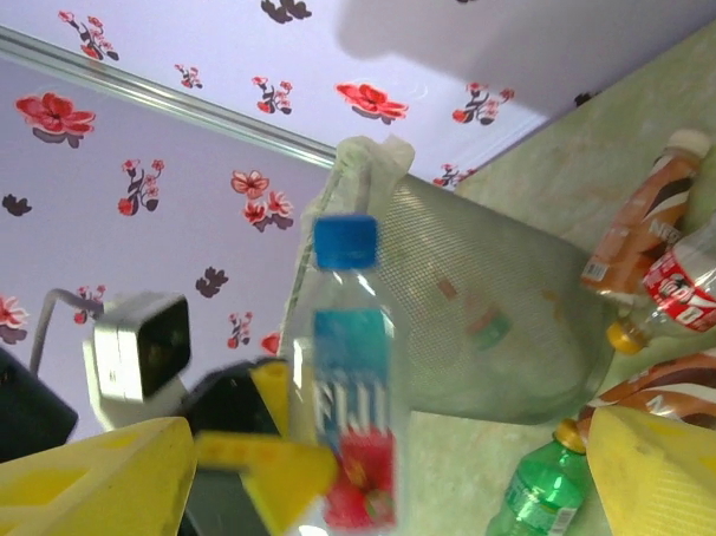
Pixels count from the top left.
If the gripper were to line up with the blue-capped bottle at x=347, y=334, would it shift left or right?
Left
From the wrist cam's point of view, where is the green bottle at x=549, y=485 relative to the gripper's aim, horizontally and vertically?
0.148 m to the right; 0.286 m down
What's the along-axis gap between the gripper tips and the green bottle at x=549, y=485?
0.213 m
What is the separation between the fingertips and the red label?
0.326 m
Along the gripper's forward direction, how far do the fingertips have left to the white cap?
0.336 m
